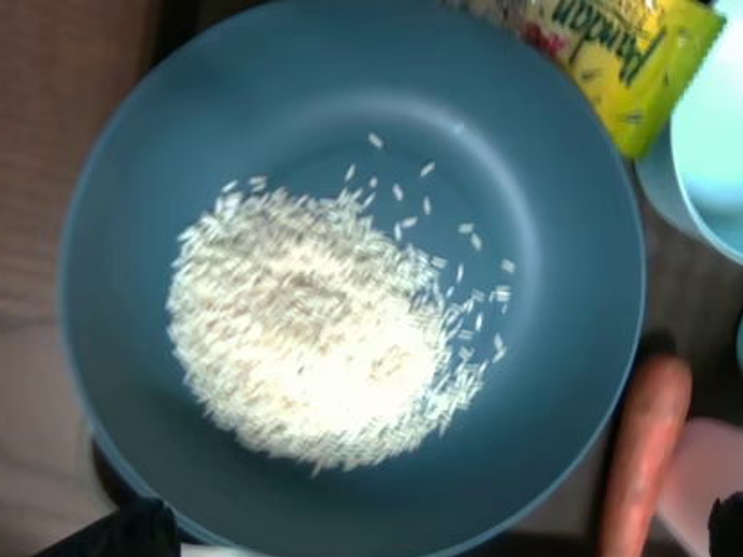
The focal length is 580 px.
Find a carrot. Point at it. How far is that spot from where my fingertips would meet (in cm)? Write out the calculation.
Where the fingertips would meet: at (433, 529), depth ≈ 9.5 cm
Carrot: at (656, 409), depth ≈ 26.9 cm
Ahead = object depth - fingertip depth = 26.9 - 9.5 = 17.4 cm
Right of the fingertips ≈ 10.1 cm
Down from the fingertips ≈ 0.6 cm
Distance = √(ahead² + right² + down²) = √(17.4² + 10.1² + 0.6²) = 20.1 cm
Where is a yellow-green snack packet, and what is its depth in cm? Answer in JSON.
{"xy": [632, 45], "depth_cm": 20.7}
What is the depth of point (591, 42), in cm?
20.6
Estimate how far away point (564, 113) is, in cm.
20.6
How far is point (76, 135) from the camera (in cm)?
20.4
